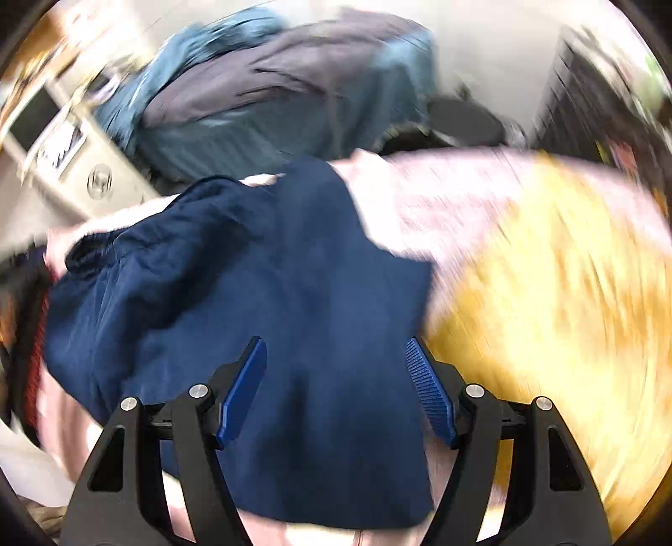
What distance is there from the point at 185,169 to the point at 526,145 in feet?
4.772

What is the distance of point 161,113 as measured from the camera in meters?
0.734

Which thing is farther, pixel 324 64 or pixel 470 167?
pixel 324 64

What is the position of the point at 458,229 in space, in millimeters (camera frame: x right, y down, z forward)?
(122, -44, 231)

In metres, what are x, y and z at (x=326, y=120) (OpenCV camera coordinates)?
(-0.018, -0.383, 0.565)

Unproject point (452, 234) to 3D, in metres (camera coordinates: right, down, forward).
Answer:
(0.115, -0.038, 0.230)

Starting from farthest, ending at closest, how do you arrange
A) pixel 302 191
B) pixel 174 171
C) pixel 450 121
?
pixel 174 171, pixel 450 121, pixel 302 191

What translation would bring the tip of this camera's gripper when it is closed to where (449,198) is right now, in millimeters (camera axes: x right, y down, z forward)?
(122, -118, 121)

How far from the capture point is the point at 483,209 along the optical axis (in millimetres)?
226

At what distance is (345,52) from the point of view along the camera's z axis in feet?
1.375

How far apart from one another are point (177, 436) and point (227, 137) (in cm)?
91.9

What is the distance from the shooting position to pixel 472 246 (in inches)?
8.45

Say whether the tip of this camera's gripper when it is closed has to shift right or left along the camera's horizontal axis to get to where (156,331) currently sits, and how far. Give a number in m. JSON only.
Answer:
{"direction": "left", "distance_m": 0.143}

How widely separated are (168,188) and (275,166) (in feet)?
3.003

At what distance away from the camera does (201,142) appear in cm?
81.7

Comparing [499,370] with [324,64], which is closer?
[499,370]

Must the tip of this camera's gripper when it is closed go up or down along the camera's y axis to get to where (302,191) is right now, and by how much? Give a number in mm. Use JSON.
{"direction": "up", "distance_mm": 106}

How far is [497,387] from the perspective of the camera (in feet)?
0.387

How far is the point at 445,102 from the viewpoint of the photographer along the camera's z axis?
0.636 m

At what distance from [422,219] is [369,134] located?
48.6cm

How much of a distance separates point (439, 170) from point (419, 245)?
0.361 ft

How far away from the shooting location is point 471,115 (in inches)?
24.78

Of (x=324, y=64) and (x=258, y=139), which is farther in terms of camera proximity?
(x=258, y=139)

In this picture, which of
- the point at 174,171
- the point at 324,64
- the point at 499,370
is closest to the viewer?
the point at 499,370

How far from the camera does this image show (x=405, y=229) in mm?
250

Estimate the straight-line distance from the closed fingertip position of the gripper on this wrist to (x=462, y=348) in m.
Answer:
0.079

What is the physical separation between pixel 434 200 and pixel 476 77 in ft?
3.045
